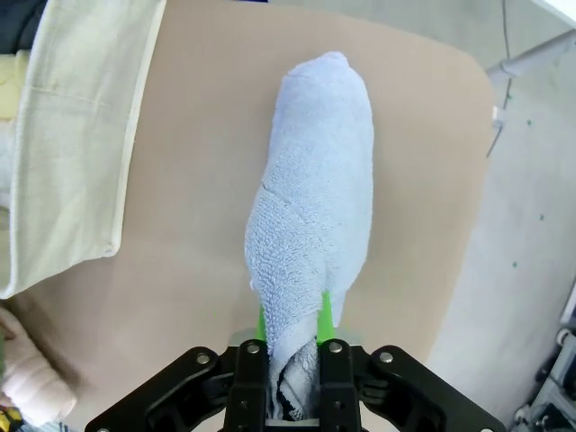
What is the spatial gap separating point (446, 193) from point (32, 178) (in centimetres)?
32.8

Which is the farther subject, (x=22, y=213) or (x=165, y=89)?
(x=165, y=89)

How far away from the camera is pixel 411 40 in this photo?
0.825 feet

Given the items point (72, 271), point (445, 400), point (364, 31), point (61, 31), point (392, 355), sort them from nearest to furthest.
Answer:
point (445, 400) → point (392, 355) → point (61, 31) → point (364, 31) → point (72, 271)

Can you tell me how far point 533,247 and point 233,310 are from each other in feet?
4.684

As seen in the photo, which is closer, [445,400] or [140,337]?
[445,400]

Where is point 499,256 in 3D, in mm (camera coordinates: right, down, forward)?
(896, 140, 1185)

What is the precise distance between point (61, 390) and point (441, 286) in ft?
1.642

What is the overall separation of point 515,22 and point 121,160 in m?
1.621

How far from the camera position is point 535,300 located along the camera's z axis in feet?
3.947

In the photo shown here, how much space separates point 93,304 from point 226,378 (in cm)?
30.2

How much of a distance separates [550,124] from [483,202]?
527 mm

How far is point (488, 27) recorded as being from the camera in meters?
1.027

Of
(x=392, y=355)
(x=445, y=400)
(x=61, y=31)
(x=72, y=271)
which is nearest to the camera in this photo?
(x=445, y=400)

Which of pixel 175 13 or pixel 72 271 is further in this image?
pixel 72 271

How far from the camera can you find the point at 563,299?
1.190 m

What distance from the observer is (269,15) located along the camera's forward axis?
257 mm

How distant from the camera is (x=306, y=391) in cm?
10.4

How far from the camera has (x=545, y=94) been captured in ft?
3.446

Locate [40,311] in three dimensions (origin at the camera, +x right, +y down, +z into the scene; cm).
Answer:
(-32.6, 11.5, 32.9)

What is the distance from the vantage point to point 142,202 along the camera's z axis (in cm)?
29.3

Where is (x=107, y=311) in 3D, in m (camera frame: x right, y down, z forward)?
(-0.203, 0.098, 0.318)

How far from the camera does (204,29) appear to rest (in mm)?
262
